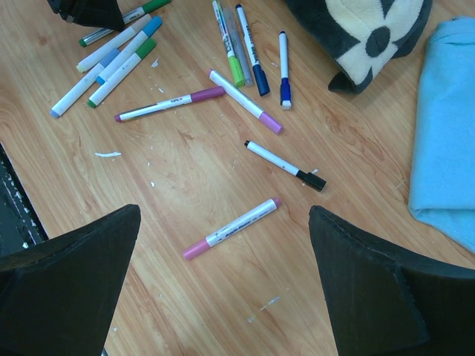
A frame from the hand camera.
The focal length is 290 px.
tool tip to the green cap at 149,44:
12.9 inches.
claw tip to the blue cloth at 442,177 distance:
10.8 inches.
